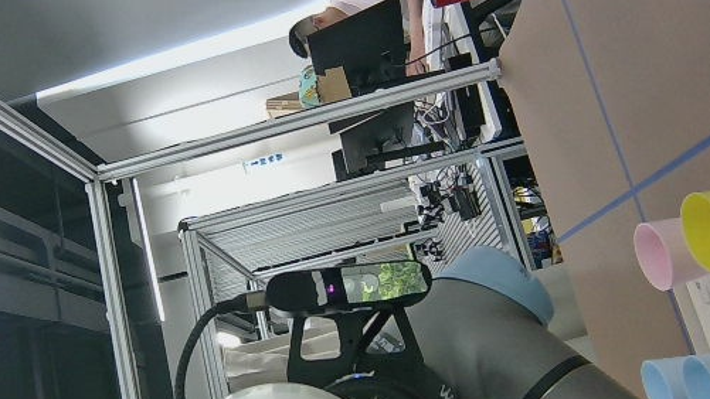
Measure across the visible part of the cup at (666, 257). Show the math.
True size: about 7.0 cm
Endpoints: (649, 222), (679, 283)
Size in pixels = sqrt((679 - 649)^2 + (283 - 222)^2) = 68 px
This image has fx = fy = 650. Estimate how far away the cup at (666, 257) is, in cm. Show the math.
Depth = focal length * true size / size in pixels = 650 * 7.0 / 68 = 66.9 cm
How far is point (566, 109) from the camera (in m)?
1.075
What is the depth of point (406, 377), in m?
0.349
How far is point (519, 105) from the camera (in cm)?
131.0
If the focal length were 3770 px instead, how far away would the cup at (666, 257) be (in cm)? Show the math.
Depth = focal length * true size / size in pixels = 3770 * 7.0 / 68 = 388.1 cm
